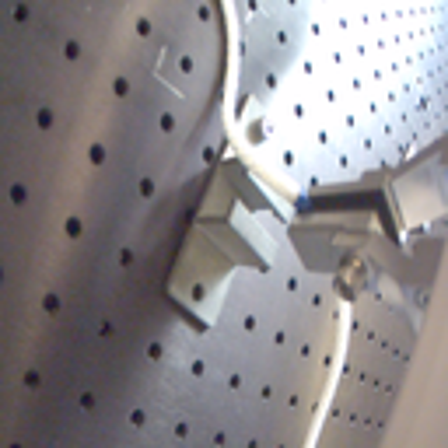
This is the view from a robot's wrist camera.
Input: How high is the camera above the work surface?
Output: 0.145m
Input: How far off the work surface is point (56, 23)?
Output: 0.000m
